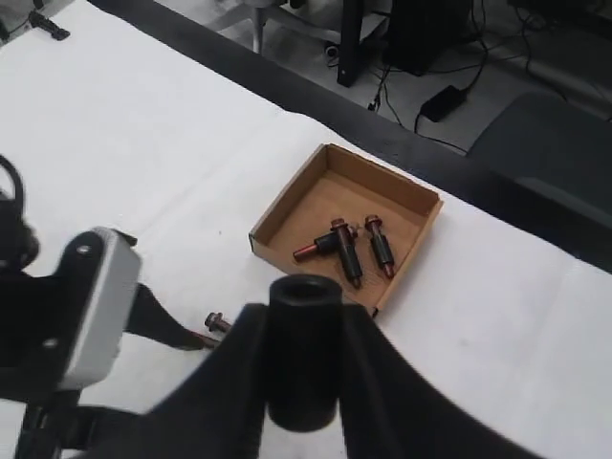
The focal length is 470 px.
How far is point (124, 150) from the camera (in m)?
0.59
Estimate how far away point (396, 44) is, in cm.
166.7
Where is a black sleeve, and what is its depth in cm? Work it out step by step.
Pixel: (304, 383)
Edge pixels: (300, 431), (304, 275)
Size in the image = √((304 − 300)² + (431 − 275)²) = 156 px
Physical size ≈ 3.6 cm
Distance = focal length × physical size / size in the image = 470 × 3.6 / 156 = 10.8 cm
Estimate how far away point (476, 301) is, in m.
0.49
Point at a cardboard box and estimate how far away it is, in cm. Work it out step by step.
Pixel: (278, 213)
Edge pixels: (280, 192), (412, 259)
Size in the image = √((412 − 280)² + (259 − 192)²) = 148 px
Physical size ≈ 15.5 cm
Distance = focal length × physical size / size in the image = 470 × 15.5 / 148 = 49.2 cm
